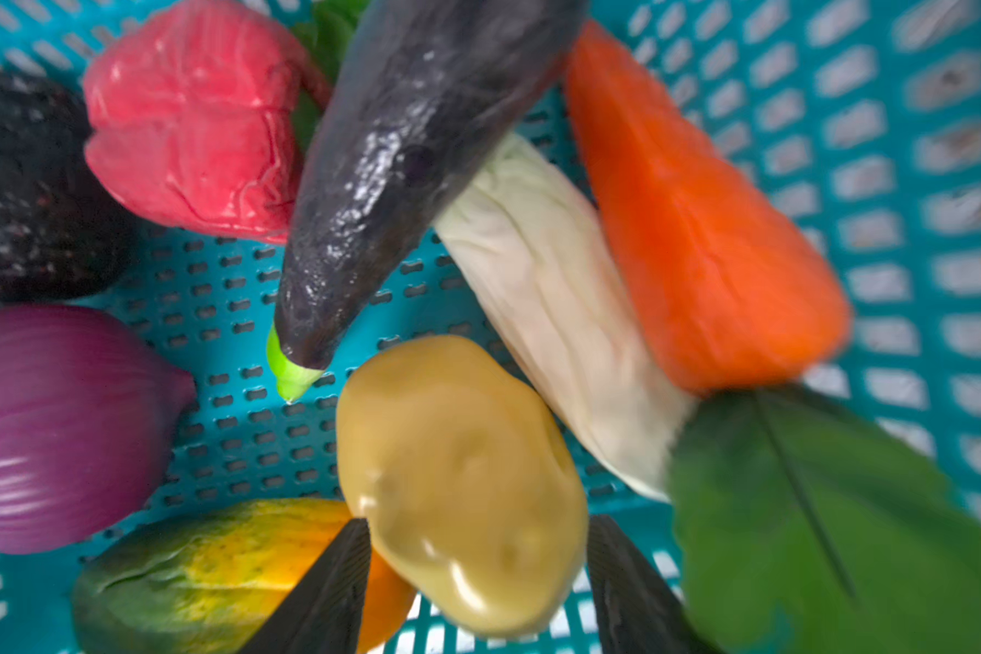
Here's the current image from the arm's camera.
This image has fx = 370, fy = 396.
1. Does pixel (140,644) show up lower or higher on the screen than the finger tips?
lower
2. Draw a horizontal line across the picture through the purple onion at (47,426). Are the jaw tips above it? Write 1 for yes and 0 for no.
0
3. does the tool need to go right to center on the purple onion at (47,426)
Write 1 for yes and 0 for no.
0
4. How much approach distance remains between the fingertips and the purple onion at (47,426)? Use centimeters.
2.7
